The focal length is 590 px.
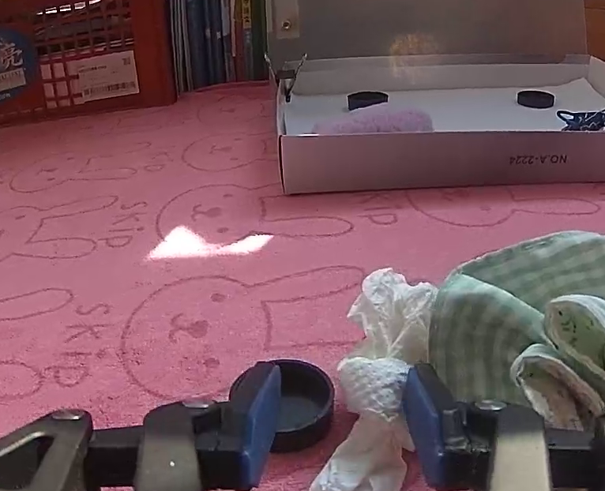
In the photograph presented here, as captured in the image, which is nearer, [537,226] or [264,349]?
[264,349]

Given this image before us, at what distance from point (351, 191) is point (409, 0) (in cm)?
27.9

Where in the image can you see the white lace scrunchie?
(373, 387)

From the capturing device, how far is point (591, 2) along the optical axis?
21.21 inches

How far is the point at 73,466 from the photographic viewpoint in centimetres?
7.9

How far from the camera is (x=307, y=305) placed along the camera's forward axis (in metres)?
0.244

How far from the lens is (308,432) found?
17.3cm

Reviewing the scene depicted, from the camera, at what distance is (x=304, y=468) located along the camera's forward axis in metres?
0.168

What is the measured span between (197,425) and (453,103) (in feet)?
1.434

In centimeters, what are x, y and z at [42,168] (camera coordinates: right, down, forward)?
(-20.0, -5.8, 41.9)

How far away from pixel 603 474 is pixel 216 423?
6.7cm

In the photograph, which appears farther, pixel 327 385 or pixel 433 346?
pixel 327 385

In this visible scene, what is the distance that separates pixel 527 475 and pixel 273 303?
6.97 inches

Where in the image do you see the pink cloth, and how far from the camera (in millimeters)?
[46, 249], 301 millimeters

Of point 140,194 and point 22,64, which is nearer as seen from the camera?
point 140,194

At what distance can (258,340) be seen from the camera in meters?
0.226

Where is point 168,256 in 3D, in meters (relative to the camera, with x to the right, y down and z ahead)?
(-0.066, 0.005, 0.288)

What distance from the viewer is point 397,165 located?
1.071 feet

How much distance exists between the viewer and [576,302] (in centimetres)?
13.3

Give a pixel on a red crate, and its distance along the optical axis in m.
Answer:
[30, 60], 0.522 m
